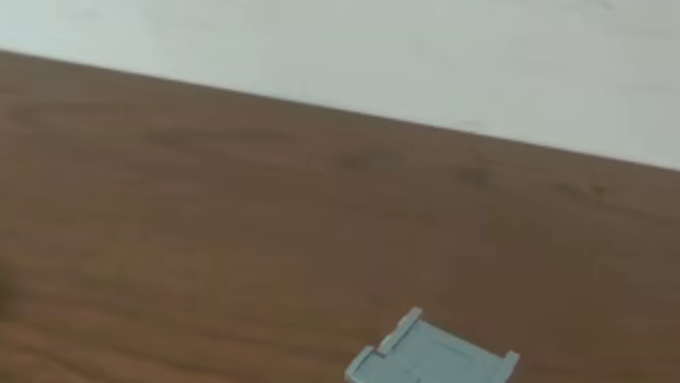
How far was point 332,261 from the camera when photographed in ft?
1.418

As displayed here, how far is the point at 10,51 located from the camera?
2.005 feet

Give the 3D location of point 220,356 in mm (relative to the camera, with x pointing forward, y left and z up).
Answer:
(349, 57, -79)

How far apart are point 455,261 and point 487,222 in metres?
0.060

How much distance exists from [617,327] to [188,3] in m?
0.390

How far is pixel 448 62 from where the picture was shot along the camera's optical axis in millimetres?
596

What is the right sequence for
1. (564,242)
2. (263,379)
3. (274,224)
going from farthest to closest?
(564,242), (274,224), (263,379)

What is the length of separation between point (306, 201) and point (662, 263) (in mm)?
240

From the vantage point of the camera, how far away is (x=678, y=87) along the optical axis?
596mm

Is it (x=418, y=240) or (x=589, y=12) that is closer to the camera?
(x=418, y=240)

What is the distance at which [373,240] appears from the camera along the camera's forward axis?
1.508 feet

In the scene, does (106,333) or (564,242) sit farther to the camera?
(564,242)

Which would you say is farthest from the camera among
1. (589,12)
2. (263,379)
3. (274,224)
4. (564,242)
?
(589,12)

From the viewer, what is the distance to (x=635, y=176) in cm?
60.5

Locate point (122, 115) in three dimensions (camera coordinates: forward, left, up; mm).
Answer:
(550, 163, 57)

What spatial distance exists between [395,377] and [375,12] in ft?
1.240

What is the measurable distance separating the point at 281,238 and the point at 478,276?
11.9cm

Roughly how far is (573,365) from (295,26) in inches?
13.25

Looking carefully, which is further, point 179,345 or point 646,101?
point 646,101

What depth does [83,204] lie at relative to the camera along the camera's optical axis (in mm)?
440

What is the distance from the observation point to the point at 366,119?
2.018ft

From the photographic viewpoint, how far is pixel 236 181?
495 mm

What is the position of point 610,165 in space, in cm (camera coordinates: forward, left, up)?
(61.9, -22.3, 2.1)
